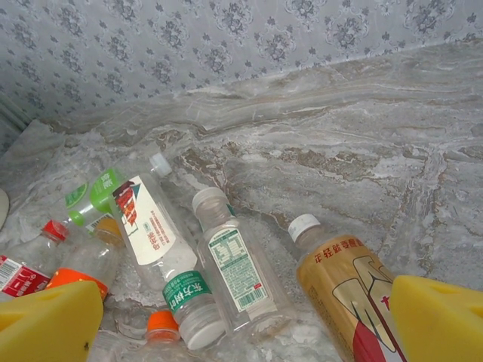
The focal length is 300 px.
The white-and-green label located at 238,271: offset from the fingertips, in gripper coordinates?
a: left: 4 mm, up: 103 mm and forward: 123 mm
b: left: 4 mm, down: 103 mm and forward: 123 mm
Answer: b: left: 4 mm, down: 103 mm and forward: 123 mm
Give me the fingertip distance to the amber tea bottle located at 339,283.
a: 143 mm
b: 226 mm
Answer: a: 143 mm
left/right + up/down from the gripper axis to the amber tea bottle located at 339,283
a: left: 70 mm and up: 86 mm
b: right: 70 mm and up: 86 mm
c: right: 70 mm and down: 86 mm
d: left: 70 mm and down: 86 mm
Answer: c: right: 70 mm and down: 86 mm
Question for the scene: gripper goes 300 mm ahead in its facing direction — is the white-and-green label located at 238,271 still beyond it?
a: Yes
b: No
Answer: b: No
